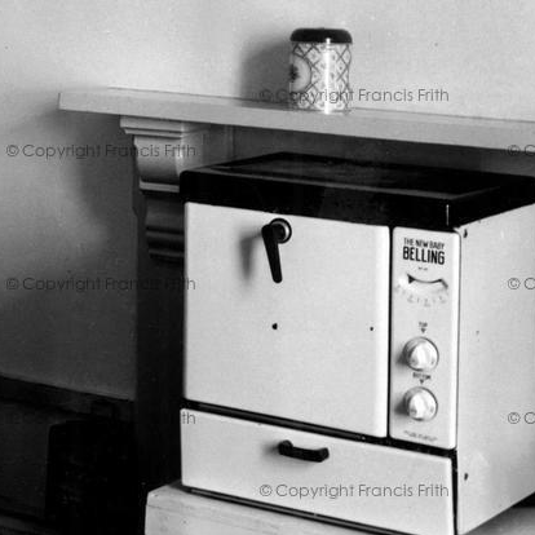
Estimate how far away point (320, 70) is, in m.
2.490
